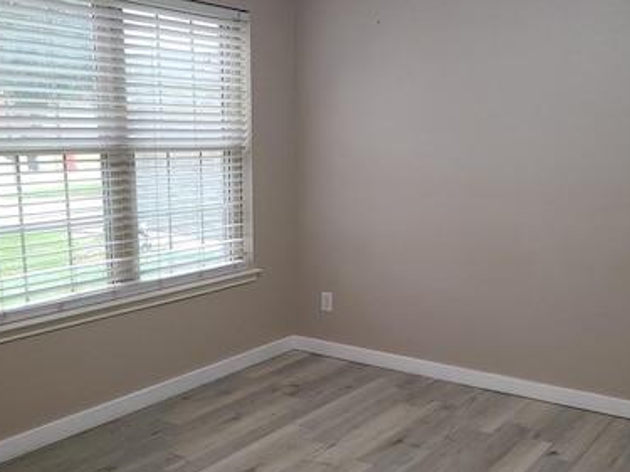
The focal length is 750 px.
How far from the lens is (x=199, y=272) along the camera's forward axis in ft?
13.5

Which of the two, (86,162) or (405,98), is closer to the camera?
(86,162)

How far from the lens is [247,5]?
423cm

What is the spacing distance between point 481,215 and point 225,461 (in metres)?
1.83

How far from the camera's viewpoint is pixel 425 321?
14.0ft

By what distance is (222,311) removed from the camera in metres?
4.25

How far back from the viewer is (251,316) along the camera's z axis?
4443 mm

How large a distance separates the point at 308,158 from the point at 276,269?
696mm

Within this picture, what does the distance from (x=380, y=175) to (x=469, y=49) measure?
2.80 ft

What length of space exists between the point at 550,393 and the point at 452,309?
70 cm

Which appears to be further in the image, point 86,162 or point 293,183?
point 293,183

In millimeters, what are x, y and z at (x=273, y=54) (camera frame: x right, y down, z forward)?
(-232, -1031, 4435)

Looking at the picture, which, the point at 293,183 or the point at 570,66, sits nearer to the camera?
the point at 570,66

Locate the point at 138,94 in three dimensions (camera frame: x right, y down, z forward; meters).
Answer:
(-0.83, -0.66, 3.71)

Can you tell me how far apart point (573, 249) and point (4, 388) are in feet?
8.82

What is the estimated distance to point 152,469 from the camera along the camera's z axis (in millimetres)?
3139

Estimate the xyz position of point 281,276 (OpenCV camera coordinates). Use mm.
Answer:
(-202, 251, 4650)

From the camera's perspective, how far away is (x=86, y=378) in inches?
139

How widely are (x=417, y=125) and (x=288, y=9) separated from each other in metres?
1.06

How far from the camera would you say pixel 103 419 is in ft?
11.8

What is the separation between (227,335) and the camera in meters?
4.29
